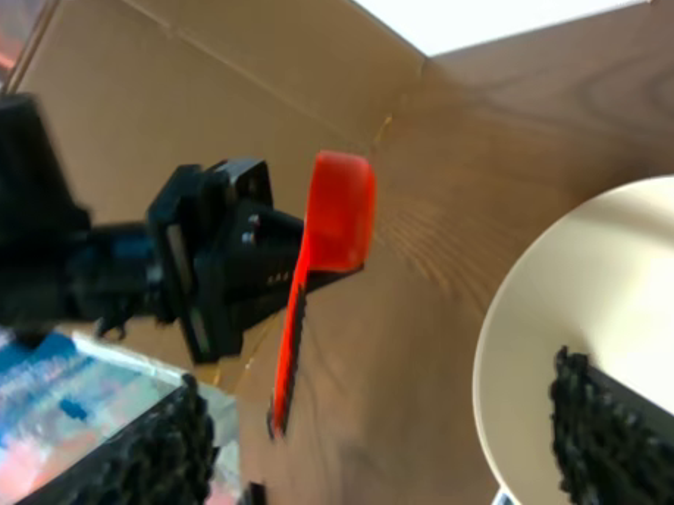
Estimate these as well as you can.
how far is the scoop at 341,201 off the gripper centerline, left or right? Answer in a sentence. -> Lining my fingers up with the scoop at 341,201 takes a sideways move of 1.2 centimetres to the left.
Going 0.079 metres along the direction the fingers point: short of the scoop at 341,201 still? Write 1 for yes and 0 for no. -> 1
